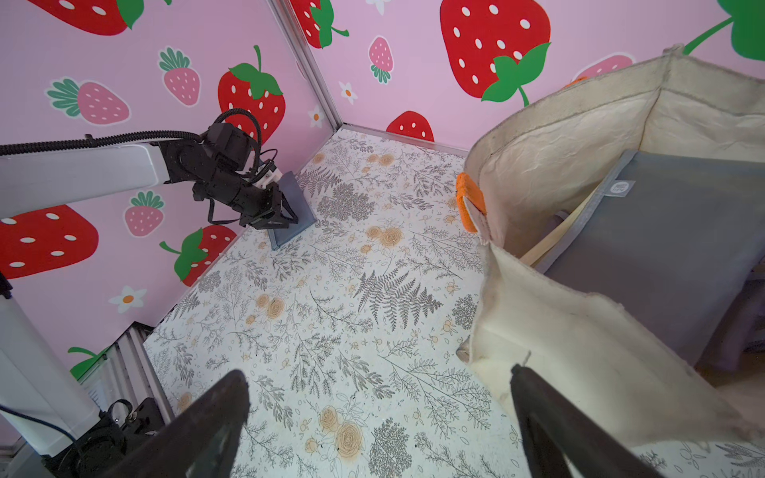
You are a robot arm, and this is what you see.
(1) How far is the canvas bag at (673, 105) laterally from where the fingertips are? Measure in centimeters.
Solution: 27.3 cm right
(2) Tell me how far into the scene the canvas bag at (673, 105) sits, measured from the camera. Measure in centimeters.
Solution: 24.8 cm
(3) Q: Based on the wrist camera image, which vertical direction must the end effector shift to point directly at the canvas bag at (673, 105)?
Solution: Up
